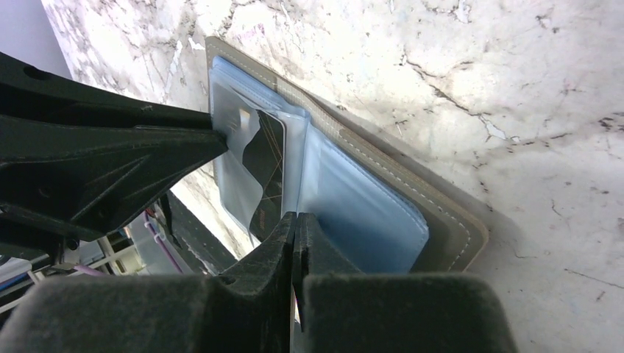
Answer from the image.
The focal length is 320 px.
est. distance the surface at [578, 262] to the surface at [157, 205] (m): 0.408
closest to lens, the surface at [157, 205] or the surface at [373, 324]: surface at [373, 324]
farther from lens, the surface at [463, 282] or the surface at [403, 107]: surface at [403, 107]
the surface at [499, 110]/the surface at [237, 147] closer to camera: surface at [499, 110]
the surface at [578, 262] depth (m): 0.081
